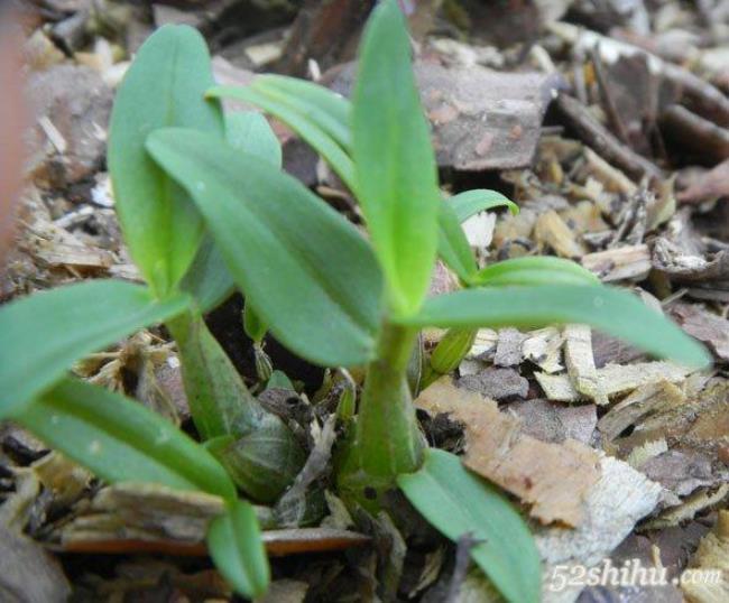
<question>Planning a pinch grasp on the dry bark piece at pixel column 478, row 114: how wide is it?</question>
<answer>2 cm</answer>
<question>What's the distance between the green leaf at pixel column 561, row 312 and the wood chip at pixel column 518, row 454?
1: 6 cm
2: 3 cm
3: 4 cm</question>
<answer>3</answer>
<question>Would you say the plant stem at pixel column 384, row 421 or the green leaf at pixel column 561, row 312 is farther from the camera?
1: the plant stem
2: the green leaf</question>
<answer>1</answer>
<question>Work out which of the dry bark piece at pixel column 478, row 114 and the wood chip at pixel column 518, row 454 is closer to the camera.
1: the dry bark piece
2: the wood chip</question>
<answer>2</answer>
<question>Give an estimate of the overall length of the dry bark piece at pixel column 478, row 114.
1: 4 cm
2: 2 cm</question>
<answer>1</answer>
